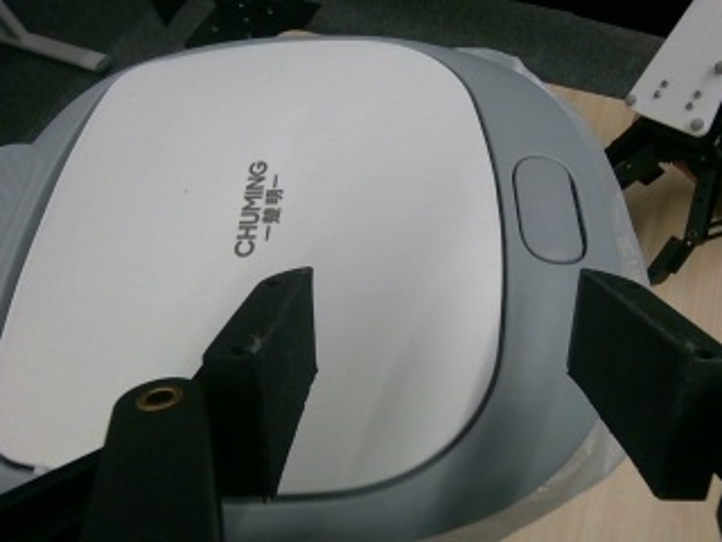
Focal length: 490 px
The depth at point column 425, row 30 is 159.5 centimeters.
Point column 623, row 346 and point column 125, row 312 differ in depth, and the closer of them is point column 623, row 346.
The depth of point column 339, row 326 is 14.0 centimeters.
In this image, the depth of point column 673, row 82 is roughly 28.1 centimeters.
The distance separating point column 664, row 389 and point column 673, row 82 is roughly 28.7 centimeters.
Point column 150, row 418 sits 6.4 centimeters from the camera.
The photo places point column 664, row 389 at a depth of 7.1 centimeters.
